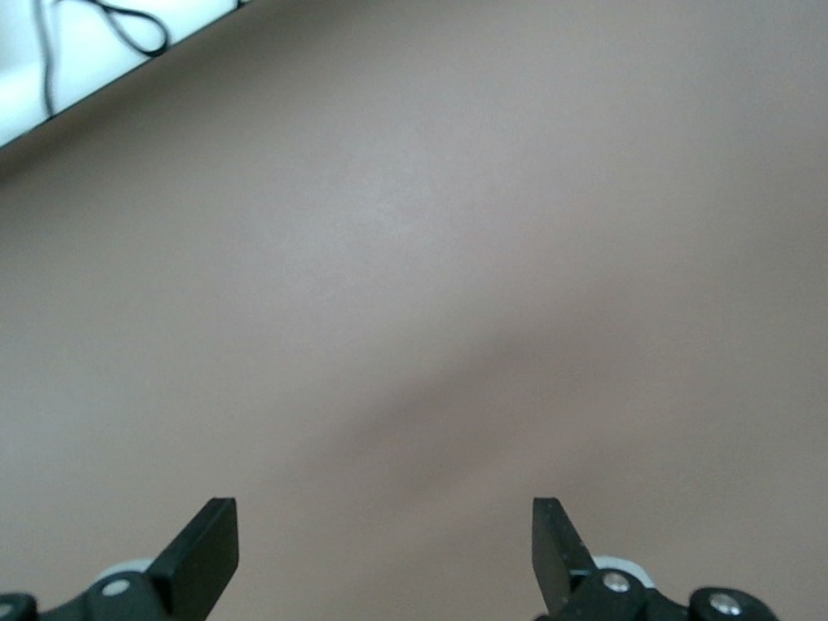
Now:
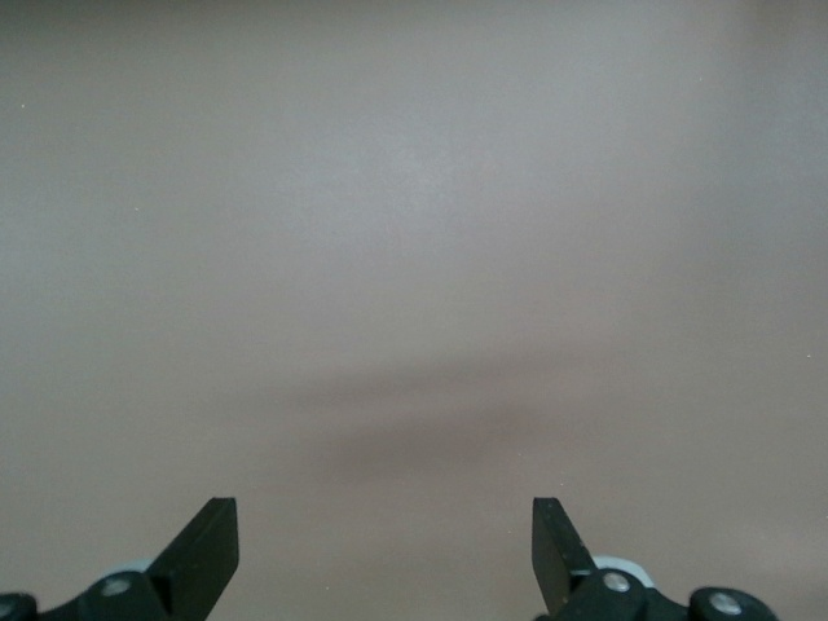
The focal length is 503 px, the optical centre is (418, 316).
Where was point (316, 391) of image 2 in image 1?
[397, 493]
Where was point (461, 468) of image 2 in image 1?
[575, 515]
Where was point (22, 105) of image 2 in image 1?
[1, 325]
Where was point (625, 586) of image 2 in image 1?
on the gripper
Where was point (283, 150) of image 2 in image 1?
[271, 266]
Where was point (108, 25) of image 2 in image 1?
[52, 213]
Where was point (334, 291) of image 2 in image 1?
[376, 387]
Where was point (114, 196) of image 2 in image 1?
[122, 377]
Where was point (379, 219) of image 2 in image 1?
[394, 297]
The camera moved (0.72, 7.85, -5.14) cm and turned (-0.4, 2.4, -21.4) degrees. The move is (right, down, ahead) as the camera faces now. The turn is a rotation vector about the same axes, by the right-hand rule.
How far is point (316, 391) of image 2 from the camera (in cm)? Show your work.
In image 1: (397, 493)
Lens distortion: small
Without the rotation = (397, 493) rotated by (0.4, -2.4, 21.4) degrees = (314, 466)
Shift in y = 466 − 391 = 75 px
Pixels from centre = 466 − 316 = 150 px
Depth = (focal length × move down − pixels from centre × move ahead) ÷ shift = (503 × 7.85 − 150 × (-5.14)) ÷ 75 = (3948.55 − (-771)) ÷ 75 = 4719.55 ÷ 75 = 62.9 cm
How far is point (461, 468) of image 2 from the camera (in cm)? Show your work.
In image 1: (575, 515)
Lens distortion: small
Without the rotation = (575, 515) rotated by (0.4, -2.4, 21.4) degrees = (471, 548)
Shift in y = 548 − 468 = 80 px
Pixels from centre = 548 − 316 = 232 px
Depth = (focal length × move down − pixels from centre × move ahead) ÷ shift = (503 × 7.85 − 232 × (-5.14)) ÷ 80 = (3948.55 − (-1192.48)) ÷ 80 = 5141.03 ÷ 80 = 64.3 cm
